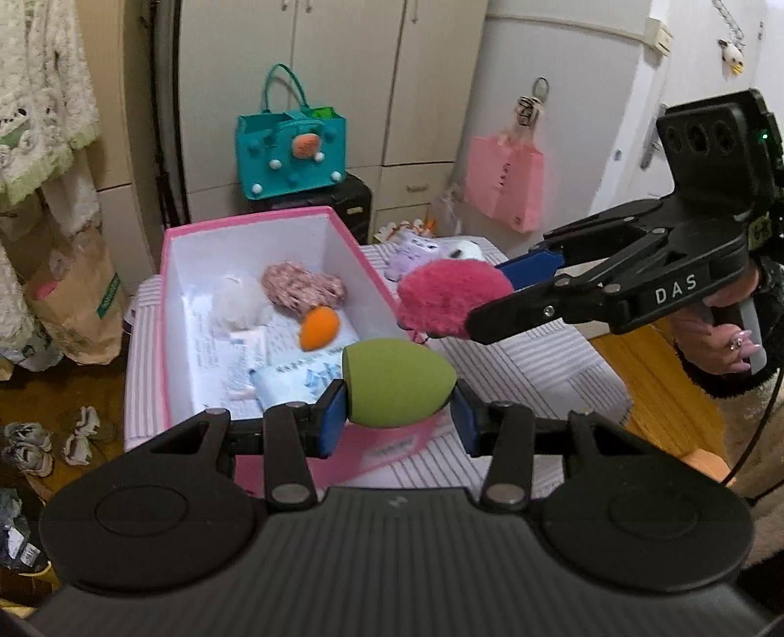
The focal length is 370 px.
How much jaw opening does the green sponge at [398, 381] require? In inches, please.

Just about 1.7 in.

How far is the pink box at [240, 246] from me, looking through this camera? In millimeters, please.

The depth is 406 mm.

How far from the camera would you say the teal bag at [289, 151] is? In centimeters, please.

It's about 85.4 cm away.

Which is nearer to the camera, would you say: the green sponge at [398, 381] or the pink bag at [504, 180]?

I'd say the green sponge.

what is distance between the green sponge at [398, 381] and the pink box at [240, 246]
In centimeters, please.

About 33.9 cm apart.

